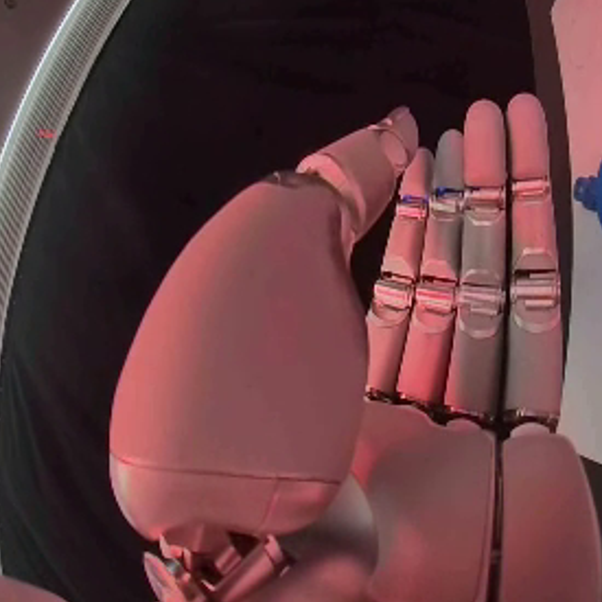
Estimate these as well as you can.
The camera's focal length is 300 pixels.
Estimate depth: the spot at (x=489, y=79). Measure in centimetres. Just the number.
57.2
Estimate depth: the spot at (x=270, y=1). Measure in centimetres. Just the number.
79.1
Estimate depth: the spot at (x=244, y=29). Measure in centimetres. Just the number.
80.3
